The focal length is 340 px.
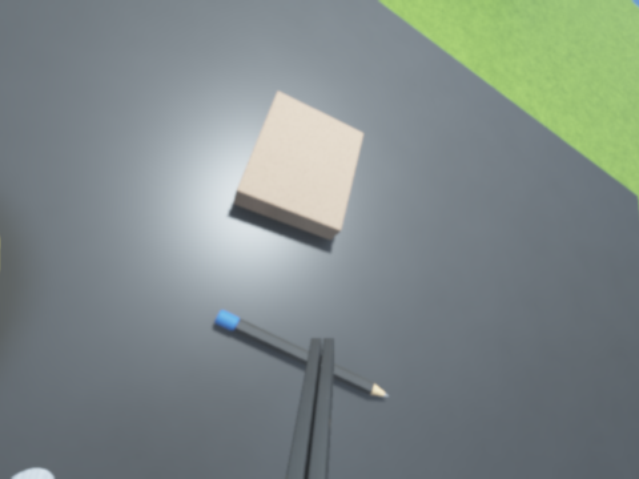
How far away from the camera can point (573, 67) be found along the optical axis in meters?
2.074

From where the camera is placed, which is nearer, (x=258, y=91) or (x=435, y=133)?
(x=258, y=91)

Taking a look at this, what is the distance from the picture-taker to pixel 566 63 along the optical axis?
80.97 inches

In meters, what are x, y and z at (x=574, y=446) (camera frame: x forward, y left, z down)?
(0.306, -0.251, 0.204)

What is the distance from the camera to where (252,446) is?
0.224 meters

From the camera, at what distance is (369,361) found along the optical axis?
0.268 meters

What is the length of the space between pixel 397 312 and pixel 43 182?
27.4 cm

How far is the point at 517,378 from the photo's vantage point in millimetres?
310

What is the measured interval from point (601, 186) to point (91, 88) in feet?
2.136

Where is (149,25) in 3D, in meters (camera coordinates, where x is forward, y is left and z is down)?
(0.308, 0.145, -0.186)

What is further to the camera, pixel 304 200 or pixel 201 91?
pixel 201 91

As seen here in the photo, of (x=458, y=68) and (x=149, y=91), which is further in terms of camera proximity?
(x=458, y=68)

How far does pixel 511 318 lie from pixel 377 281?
161 millimetres

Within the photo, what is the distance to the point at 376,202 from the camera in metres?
0.325

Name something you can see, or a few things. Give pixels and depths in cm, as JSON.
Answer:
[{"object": "pencil", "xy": [292, 350], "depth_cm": 24.3}, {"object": "box", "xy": [301, 168], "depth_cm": 28.1}]

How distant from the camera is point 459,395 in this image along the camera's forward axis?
284 mm

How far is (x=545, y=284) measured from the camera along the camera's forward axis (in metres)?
0.369

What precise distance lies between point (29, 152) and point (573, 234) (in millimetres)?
563
